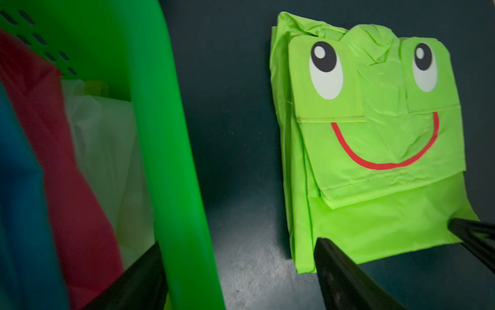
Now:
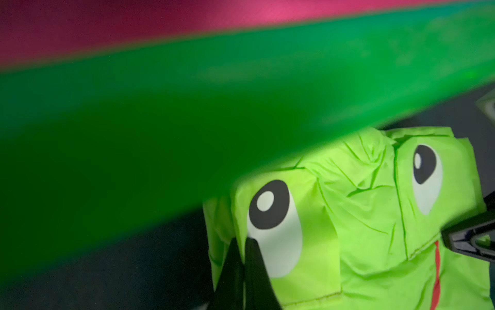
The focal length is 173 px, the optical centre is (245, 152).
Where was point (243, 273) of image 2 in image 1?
on the gripper
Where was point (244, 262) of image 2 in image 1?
on the gripper
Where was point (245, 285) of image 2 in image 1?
on the gripper
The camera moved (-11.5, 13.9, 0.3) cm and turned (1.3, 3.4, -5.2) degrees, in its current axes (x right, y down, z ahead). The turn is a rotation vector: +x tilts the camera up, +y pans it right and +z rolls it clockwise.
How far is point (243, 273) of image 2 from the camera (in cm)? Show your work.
In image 1: it moves with the camera, so can't triangulate
Estimated depth ≈ 7.3 cm
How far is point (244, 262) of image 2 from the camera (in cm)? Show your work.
In image 1: it moves with the camera, so can't triangulate
Estimated depth ≈ 7.6 cm
